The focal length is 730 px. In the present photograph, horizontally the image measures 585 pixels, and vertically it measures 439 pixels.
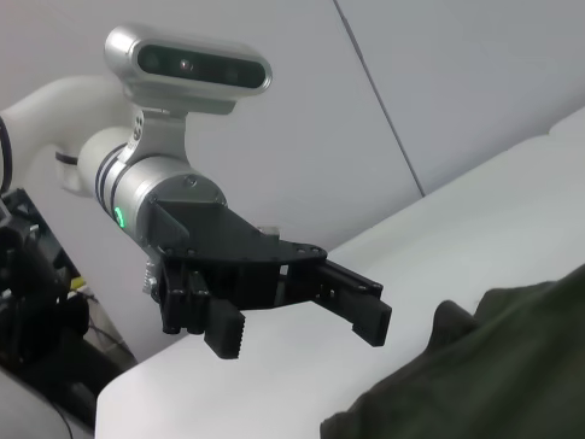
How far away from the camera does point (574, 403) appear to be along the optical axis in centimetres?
43.6

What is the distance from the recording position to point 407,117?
0.844 m

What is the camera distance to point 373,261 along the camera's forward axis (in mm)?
773

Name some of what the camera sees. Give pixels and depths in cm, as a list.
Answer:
- shirt [556, 378]: 46.2 cm

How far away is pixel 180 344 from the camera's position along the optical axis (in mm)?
824

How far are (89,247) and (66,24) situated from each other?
0.234 metres

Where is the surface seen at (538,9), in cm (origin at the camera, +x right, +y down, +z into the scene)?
(28.6, -24.5, 84.1)

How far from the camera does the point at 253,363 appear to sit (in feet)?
2.291

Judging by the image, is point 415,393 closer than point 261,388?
Yes

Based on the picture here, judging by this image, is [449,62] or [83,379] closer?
[449,62]

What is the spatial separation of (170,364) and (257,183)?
218mm

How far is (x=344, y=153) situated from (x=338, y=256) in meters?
0.118

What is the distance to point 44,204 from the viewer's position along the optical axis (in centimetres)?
78.1

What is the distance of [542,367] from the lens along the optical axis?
1.564 ft

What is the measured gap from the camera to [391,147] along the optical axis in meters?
0.850

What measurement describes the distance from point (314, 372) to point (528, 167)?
0.348m

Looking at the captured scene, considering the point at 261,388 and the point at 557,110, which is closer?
the point at 261,388

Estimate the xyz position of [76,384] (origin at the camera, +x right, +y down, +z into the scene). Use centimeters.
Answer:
(-49.1, 37.5, 170.5)
